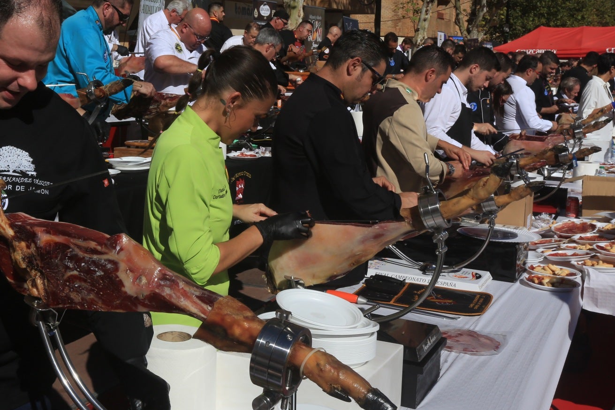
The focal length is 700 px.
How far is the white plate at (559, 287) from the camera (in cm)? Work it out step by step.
Endpoints: (521, 279), (580, 285)
Real size ~ 26.7 cm
Size in pixels = sqrt((580 - 521)**2 + (285 - 279)**2) = 59 px
Distance = focal length * real size / size in pixels = 700 * 26.7 / 59 = 316.8 cm
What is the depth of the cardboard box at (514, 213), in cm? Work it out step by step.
Endpoints: (497, 214), (532, 214)
Real size ~ 20.8 cm
Size in pixels = 532 - 497 = 35 px
Distance = focal length * real size / size in pixels = 700 * 20.8 / 35 = 416.0 cm
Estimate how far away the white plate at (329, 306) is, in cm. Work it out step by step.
Endpoints: (276, 300), (370, 321)
Real size ~ 27.3 cm
Size in pixels = sqrt((370 - 276)**2 + (321 - 300)**2) = 96 px
Distance = focal length * real size / size in pixels = 700 * 27.3 / 96 = 199.1 cm
